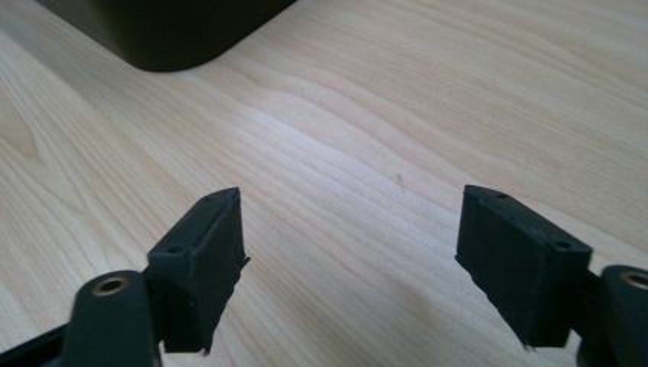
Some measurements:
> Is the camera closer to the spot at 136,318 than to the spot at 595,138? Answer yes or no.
yes
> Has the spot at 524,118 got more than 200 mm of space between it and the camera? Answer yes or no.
no
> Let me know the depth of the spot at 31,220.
151 mm
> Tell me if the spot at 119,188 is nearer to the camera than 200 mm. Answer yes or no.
yes
